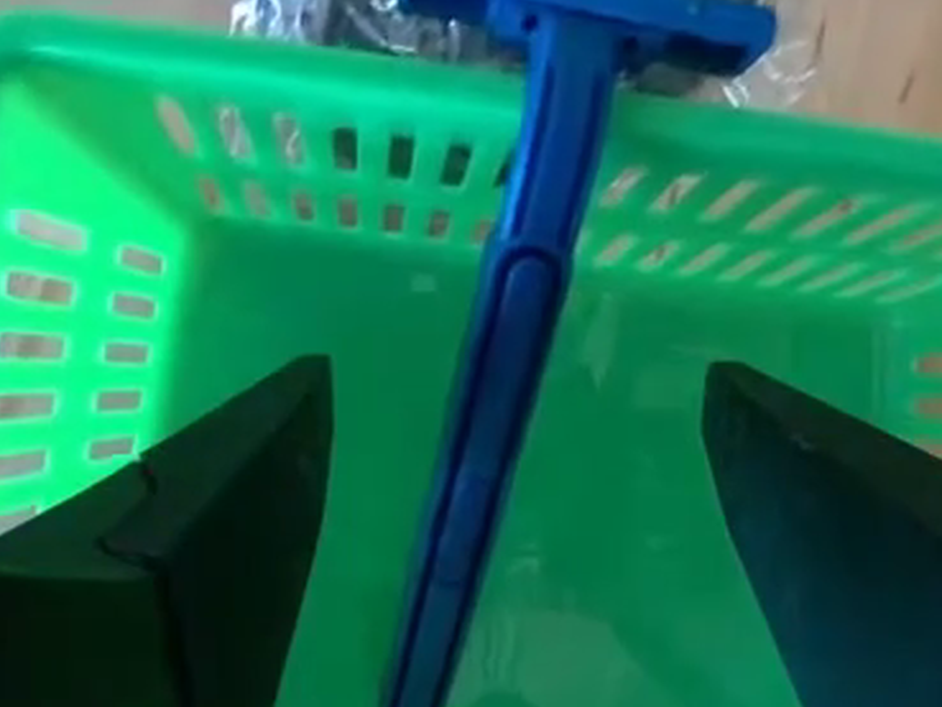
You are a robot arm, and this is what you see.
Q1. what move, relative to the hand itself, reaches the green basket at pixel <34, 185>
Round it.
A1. left 0.06 meters; up 0.03 meters; back 0.00 meters

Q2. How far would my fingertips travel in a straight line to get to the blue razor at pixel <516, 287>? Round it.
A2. 0.03 meters

